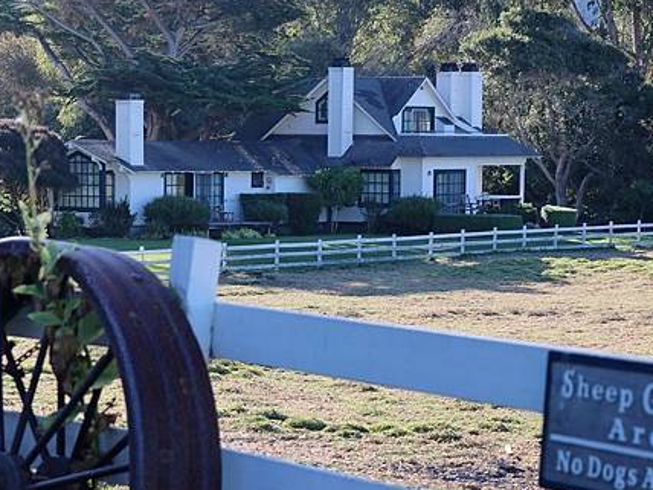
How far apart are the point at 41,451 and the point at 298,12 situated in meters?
56.7

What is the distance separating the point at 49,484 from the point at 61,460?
18 cm

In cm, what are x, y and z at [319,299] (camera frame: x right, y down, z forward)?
(-14, 110, 2981)

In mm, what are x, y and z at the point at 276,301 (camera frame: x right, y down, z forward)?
(-959, 1092, 28886)

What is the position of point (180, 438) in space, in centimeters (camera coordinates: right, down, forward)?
(-36, 48, 369)

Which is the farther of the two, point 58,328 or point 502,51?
point 502,51

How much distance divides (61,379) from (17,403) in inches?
322

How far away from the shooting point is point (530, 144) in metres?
60.3

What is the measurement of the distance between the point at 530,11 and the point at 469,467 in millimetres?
48257

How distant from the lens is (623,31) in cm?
7161

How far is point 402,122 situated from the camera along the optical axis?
57145 mm

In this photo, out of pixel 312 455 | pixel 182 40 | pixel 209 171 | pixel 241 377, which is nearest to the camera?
pixel 312 455

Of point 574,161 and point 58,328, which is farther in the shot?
point 574,161

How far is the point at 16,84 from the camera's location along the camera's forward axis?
65699 mm

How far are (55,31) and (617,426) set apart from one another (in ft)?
186

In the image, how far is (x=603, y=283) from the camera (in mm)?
35785

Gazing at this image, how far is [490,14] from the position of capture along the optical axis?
67045 mm

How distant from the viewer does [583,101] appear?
5716 centimetres

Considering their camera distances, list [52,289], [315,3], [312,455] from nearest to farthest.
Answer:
[52,289] < [312,455] < [315,3]

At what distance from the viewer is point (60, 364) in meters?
4.21

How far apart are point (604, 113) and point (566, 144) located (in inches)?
77.7

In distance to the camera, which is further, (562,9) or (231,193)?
(562,9)

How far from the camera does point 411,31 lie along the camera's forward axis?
77.2 m
